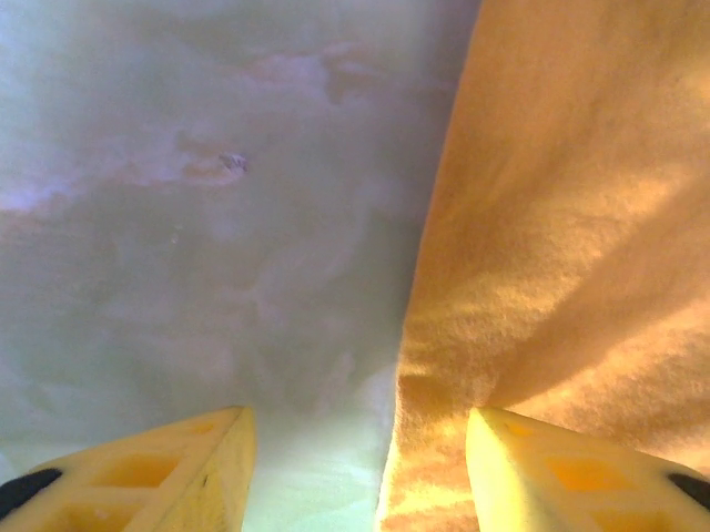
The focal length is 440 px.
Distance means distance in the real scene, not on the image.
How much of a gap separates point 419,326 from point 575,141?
4.6 cm

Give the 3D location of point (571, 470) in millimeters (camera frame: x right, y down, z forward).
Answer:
(35, 33, 70)

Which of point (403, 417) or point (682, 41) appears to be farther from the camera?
point (403, 417)

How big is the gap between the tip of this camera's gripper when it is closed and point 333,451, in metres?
0.016

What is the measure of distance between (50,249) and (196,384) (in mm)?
38

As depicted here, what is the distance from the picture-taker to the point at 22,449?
95mm

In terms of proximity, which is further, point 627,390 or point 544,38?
point 627,390

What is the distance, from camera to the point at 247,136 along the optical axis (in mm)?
76

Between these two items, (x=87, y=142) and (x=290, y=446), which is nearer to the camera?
(x=87, y=142)

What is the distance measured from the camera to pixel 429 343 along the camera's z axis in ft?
0.303

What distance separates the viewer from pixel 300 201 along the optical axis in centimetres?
8.0

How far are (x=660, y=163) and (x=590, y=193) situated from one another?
1.4 cm

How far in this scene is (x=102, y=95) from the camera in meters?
0.072

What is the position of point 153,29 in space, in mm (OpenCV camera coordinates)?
(-32, -38, 69)

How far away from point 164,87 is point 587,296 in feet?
0.295

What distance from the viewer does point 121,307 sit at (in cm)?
8.5

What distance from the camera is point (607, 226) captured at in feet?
0.281

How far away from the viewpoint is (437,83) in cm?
7.5

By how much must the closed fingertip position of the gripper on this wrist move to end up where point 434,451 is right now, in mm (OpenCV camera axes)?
(18, 14, 7)

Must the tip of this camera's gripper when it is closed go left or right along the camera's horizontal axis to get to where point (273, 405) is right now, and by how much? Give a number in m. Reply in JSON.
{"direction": "left", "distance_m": 0.019}

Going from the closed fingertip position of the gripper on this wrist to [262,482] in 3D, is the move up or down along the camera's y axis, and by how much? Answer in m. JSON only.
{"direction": "down", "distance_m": 0.022}

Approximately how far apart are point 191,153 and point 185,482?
0.053m

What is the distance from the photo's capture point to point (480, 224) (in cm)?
8.4

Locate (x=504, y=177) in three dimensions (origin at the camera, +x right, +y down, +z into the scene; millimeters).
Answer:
(28, -16, 81)

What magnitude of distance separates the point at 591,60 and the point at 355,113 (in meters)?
0.042
